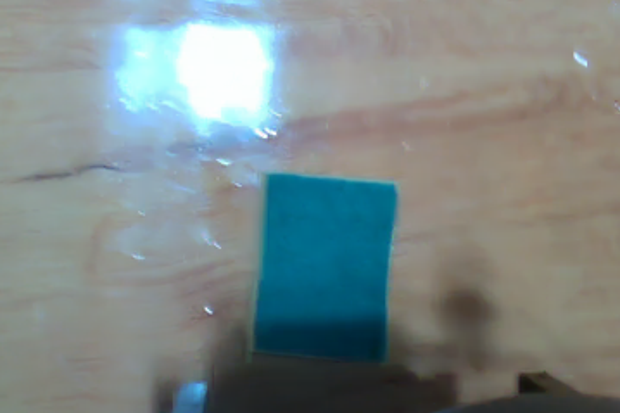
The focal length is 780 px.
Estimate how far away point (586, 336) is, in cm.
43.3
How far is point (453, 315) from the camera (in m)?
0.431
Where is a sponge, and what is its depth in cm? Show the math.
Position in the image: (320, 318)
Edge pixels: (318, 356), (332, 179)
Apparent span = sqrt((332 - 318)^2 + (356 - 179)^2) = 178 px
Real span ≈ 9.8 cm
Depth = focal length * real span / apparent span = 780 * 9.8 / 178 = 42.9 cm
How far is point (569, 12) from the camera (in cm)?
42.8
